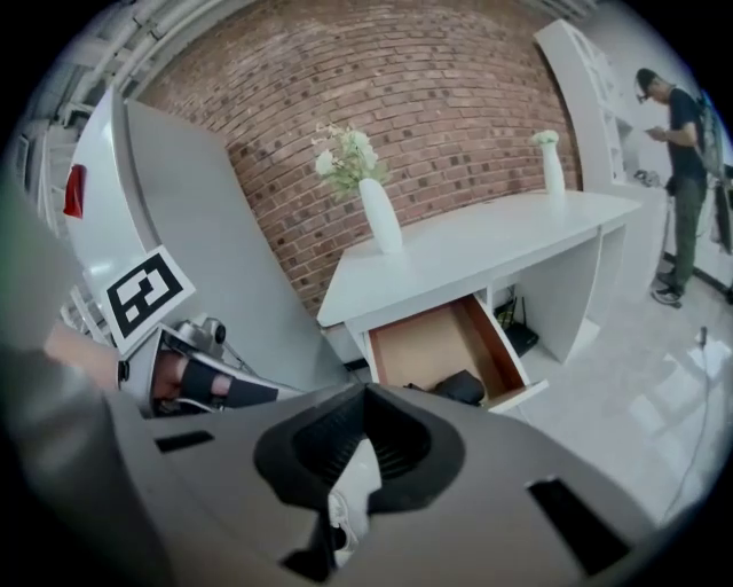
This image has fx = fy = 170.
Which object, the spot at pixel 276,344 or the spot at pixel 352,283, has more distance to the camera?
The spot at pixel 276,344
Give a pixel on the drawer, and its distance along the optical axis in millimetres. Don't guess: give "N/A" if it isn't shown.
427,341, 453 mm
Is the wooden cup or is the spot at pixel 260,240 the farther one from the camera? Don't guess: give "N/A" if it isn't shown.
N/A
